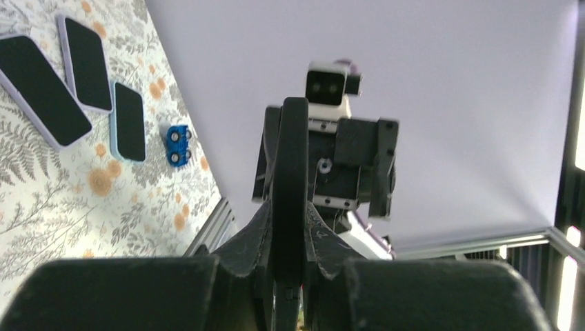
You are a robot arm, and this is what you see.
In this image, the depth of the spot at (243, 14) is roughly 724 millimetres.
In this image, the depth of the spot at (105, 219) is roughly 475 millimetres.
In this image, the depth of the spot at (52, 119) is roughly 408 millimetres.
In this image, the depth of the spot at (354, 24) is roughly 707 millimetres.
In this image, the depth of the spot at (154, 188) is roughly 608 millimetres.
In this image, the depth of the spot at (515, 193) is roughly 821 millimetres.
